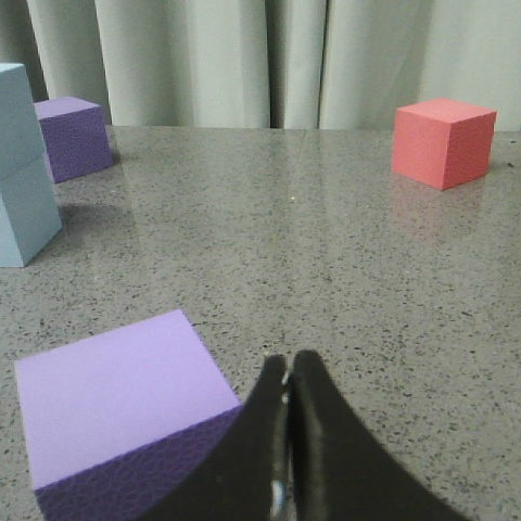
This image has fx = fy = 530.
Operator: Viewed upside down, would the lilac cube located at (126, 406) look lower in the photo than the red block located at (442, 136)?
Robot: no
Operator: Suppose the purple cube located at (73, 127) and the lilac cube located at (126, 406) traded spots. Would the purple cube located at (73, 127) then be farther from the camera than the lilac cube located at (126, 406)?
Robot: no
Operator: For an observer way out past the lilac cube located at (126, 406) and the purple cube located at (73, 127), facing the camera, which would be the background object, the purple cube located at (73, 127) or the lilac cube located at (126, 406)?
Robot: the lilac cube
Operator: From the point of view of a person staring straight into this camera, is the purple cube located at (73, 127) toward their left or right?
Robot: right
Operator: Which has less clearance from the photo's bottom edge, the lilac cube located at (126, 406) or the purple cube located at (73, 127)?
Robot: the lilac cube
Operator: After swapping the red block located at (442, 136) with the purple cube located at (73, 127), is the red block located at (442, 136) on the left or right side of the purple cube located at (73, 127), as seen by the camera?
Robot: left
